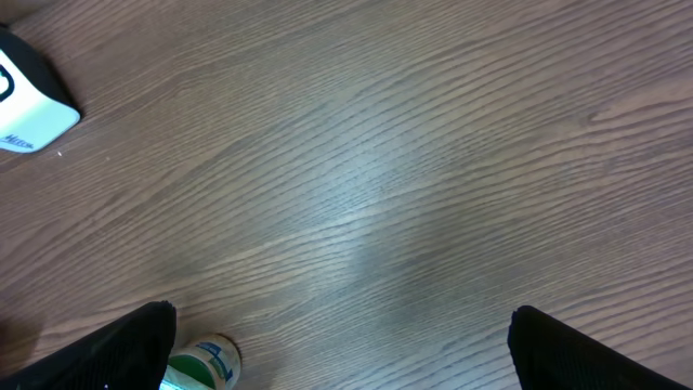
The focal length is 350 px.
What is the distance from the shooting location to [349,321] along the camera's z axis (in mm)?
374

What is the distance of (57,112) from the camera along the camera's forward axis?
0.389 metres

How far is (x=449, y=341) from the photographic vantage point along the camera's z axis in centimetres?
36.0

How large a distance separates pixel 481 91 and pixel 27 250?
560 millimetres

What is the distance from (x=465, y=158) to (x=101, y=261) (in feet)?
1.415

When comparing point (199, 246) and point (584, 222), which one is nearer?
point (584, 222)

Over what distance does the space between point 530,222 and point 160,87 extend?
0.435 m

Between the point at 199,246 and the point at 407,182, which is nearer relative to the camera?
the point at 407,182

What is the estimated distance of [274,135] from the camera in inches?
15.33

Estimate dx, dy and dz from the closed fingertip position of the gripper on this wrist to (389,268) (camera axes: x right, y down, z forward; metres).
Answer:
(0.049, 0.044, 0.275)

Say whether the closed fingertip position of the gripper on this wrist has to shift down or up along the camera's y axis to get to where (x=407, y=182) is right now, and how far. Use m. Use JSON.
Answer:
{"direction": "up", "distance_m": 0.046}

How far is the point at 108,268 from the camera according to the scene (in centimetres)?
41.0

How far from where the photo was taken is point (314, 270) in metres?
0.380

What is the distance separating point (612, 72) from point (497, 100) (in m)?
0.114

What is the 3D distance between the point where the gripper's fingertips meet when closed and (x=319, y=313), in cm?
29.9

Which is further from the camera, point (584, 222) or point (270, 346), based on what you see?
point (270, 346)

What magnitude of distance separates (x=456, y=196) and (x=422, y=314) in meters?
0.128

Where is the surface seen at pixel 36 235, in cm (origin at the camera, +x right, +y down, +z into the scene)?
(-37.4, 5.1, 42.3)

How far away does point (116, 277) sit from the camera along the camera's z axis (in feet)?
1.340

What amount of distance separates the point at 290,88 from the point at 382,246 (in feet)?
0.656

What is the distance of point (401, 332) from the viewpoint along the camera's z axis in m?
0.366

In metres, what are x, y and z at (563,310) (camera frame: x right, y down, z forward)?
(0.220, 0.117, 0.348)

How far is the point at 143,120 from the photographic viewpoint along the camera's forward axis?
410 mm

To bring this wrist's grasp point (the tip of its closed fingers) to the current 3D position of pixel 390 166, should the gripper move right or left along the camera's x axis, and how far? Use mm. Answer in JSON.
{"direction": "right", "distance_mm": 50}

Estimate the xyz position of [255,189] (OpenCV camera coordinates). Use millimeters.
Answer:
(-98, -5, 391)
